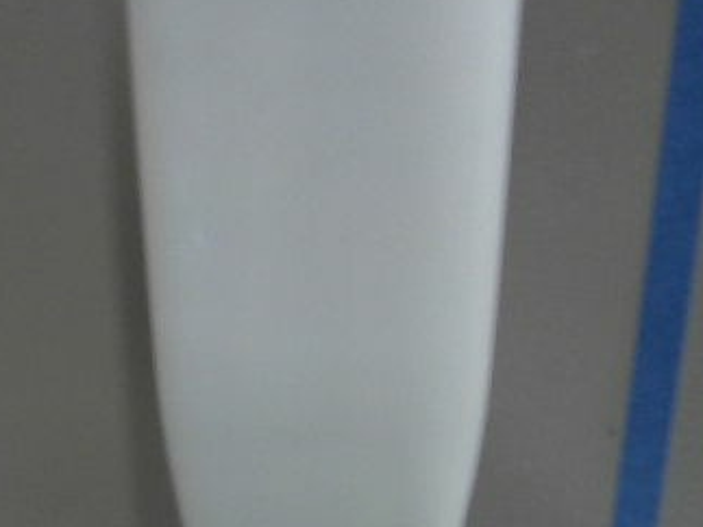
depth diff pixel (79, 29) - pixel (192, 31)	8.6 cm.
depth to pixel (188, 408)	12.9 cm.
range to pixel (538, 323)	22.8 cm.
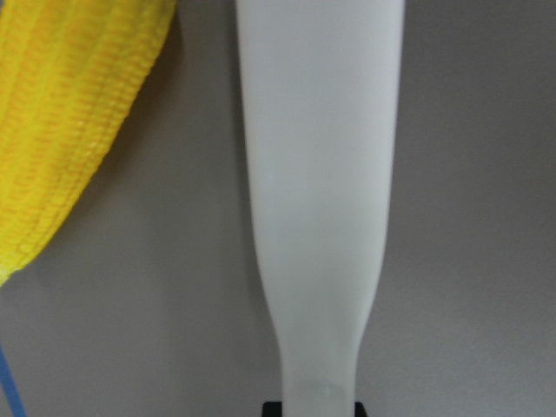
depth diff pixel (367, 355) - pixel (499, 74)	4.8 cm.
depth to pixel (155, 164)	17.4 cm.
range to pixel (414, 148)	15.8 cm.
